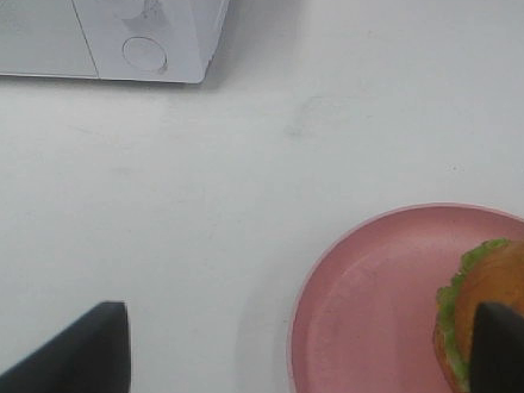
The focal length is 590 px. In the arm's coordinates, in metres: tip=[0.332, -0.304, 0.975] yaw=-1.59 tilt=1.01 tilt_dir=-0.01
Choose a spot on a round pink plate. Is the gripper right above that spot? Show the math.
Round pink plate: at (374, 336)
Going straight down, the gripper lands: below the picture
Gap right in the picture: about 0.047 m
Gap up in the picture: about 0.101 m
Picture right, in the arm's axes = (cos(yaw), sin(yaw)) = (cos(-1.59), sin(-1.59)) = (-0.019, -1.000)
Picture up, in the arm's axes = (-sin(yaw), cos(yaw)) = (1.000, -0.019)
Move = gap right * picture right + gap up * picture up = 0.047 * (-0.019, -1.000) + 0.101 * (1.000, -0.019) = (0.100, -0.049) m
Goal = tip + move = (0.332, -0.304) + (0.100, -0.049) = (0.432, -0.353) m
Distance to move = sqrt(0.100^2 + (-0.049)^2) = 0.111 m
Lined up (within 0.02 m)? 0.111 >= 0.02, so no
